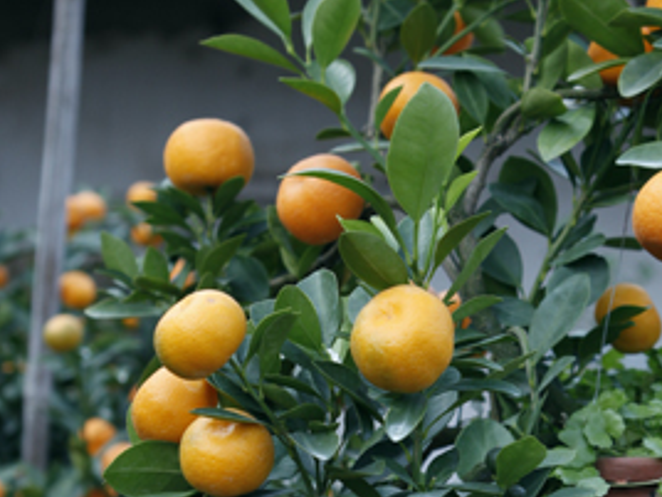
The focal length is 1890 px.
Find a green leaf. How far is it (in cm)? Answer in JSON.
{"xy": [423, 152], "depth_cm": 71.7}
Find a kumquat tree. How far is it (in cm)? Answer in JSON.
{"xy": [416, 475], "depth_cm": 73.3}
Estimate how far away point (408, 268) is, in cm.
72.7
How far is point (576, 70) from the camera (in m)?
0.834
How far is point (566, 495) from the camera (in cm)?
73.2
